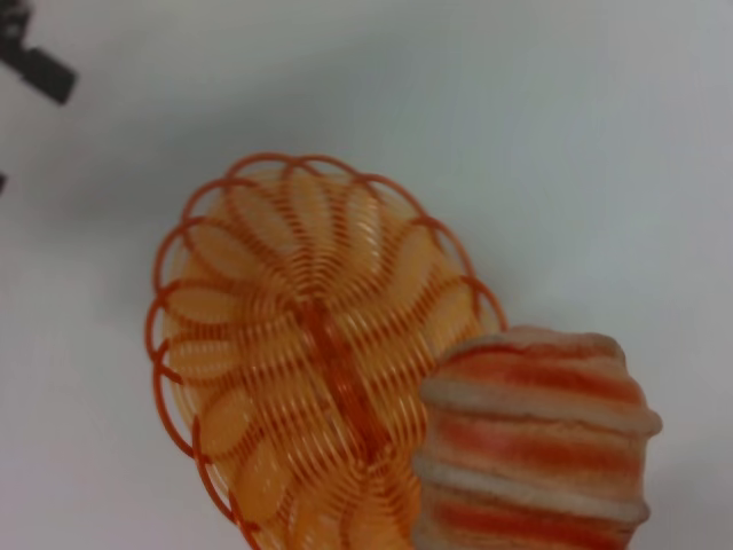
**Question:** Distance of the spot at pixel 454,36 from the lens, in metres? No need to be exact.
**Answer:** 0.37 metres from the camera.

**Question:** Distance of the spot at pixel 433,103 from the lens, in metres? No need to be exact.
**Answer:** 0.36 metres from the camera.

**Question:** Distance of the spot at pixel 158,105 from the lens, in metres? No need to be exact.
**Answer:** 0.36 metres from the camera.

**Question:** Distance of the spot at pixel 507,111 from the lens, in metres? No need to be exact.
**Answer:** 0.36 metres from the camera.

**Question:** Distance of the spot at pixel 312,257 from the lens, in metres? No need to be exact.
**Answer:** 0.32 metres from the camera.

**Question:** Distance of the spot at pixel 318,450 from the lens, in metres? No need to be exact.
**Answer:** 0.30 metres from the camera.

